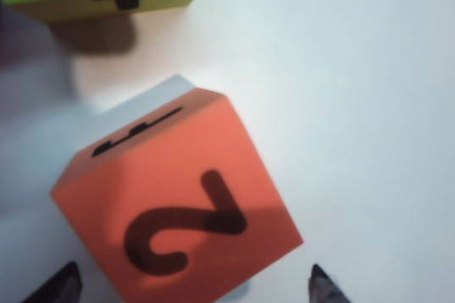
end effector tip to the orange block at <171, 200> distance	0.020 meters
